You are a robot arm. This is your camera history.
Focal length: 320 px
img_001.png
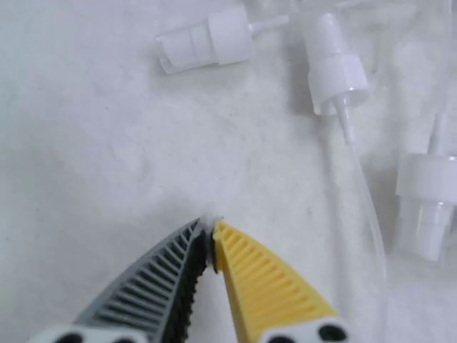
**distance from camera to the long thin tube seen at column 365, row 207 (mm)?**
136 millimetres

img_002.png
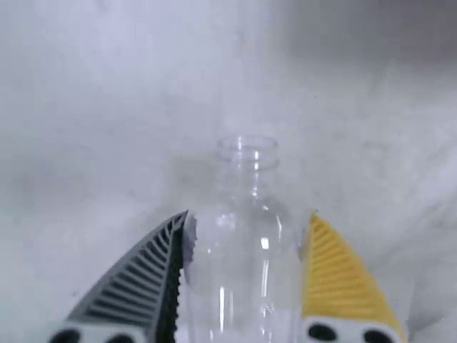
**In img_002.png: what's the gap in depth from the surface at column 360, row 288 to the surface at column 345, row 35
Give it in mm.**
27 millimetres

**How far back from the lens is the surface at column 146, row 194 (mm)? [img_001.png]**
150 millimetres

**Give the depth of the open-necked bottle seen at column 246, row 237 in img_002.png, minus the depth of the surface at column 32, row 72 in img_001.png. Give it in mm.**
-31 millimetres

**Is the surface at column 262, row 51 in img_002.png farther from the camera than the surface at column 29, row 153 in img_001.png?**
no

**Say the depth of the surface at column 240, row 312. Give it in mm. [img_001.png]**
86 millimetres

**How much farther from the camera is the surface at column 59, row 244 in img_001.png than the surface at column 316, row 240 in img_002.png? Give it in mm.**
40 millimetres

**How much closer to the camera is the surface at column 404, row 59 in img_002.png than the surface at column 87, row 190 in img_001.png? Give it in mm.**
34 millimetres

